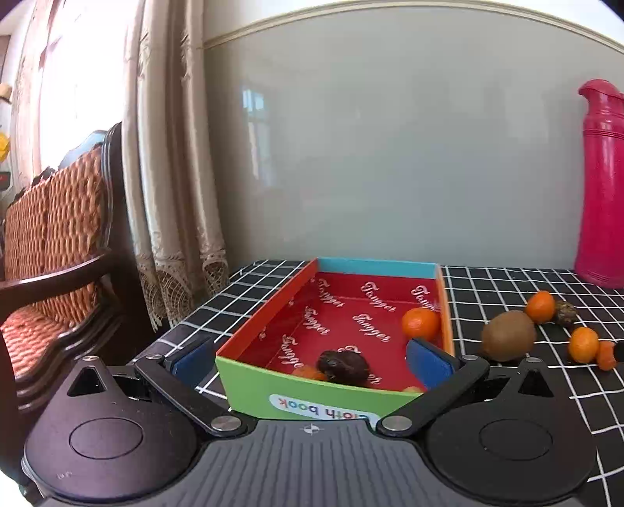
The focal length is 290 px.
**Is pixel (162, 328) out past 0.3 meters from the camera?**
Yes

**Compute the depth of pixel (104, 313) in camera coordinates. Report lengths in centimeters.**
59.9

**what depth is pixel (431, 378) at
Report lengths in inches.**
4.2

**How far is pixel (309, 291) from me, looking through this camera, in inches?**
15.2

